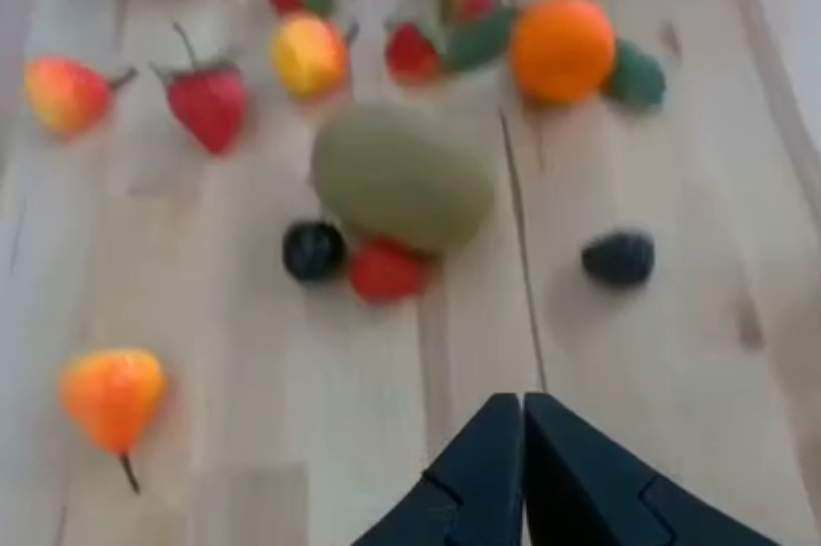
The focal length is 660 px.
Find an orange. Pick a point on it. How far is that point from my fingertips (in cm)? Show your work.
Where the fingertips would meet: pixel (533, 430), depth ≈ 10.9 cm
Orange: pixel (563, 35), depth ≈ 26.0 cm
Forward = object depth − fingertip depth = 26.0 − 10.9 = 15.1 cm
Right of the fingertips ≈ 2.7 cm
Down from the fingertips ≈ -13.1 cm
Total distance = √(forward² + right² + down²) = √(15.1² + 2.7² + (-13.1)²) = 20.2 cm
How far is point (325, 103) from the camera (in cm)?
29.5
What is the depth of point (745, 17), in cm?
30.8
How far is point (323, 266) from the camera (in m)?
0.25
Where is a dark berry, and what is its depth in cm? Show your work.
Location: (618, 258)
Opposite edges: (581, 258), (654, 258)
Apparent size = 654 − 581 = 73 px
Actual size ≈ 2.7 cm
Distance from the camera = focal length × actual size ÷ apparent size = 660 × 2.7 ÷ 73 = 24.4 cm
